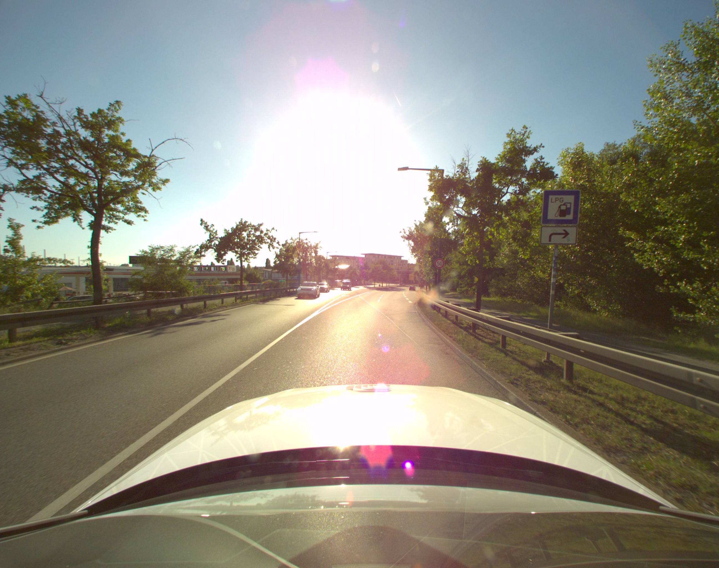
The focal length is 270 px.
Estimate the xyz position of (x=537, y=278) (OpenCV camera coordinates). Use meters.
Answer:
(10.90, -0.21, 16.99)

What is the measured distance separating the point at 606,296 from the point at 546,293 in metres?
5.82

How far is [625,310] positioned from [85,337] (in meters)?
16.4

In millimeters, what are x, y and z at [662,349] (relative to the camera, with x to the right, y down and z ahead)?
(6469, 1428, 5846)

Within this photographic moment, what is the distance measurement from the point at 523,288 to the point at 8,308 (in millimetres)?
23477

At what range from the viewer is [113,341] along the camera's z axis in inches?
267

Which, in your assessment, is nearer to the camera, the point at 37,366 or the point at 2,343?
the point at 37,366

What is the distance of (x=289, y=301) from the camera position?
21.7 m

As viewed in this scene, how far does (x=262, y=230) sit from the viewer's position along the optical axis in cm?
2058

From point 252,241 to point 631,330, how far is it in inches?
810

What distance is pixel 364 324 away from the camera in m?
10.3

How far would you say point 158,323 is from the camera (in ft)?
30.3

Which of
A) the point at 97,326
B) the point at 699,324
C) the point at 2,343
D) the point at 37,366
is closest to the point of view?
the point at 37,366

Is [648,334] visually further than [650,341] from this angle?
Yes

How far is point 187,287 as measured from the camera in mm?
18664

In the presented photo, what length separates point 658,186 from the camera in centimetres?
709

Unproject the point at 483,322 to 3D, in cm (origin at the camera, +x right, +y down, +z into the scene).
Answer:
(269, 89, 609)

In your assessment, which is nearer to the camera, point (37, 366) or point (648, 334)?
point (37, 366)

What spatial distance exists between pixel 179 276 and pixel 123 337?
1255cm

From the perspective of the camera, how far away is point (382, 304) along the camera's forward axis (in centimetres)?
2121

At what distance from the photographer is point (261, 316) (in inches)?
477

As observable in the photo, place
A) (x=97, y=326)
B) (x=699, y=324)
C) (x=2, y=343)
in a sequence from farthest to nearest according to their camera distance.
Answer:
(x=97, y=326)
(x=699, y=324)
(x=2, y=343)

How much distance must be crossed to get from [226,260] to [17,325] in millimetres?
13613
